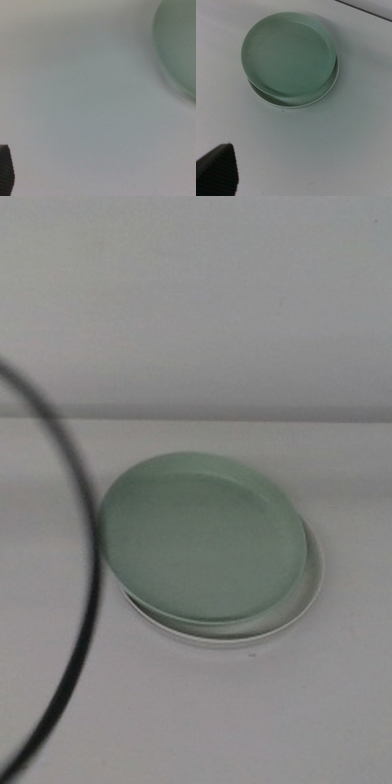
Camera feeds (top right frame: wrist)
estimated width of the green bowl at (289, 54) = 18.6 centimeters.
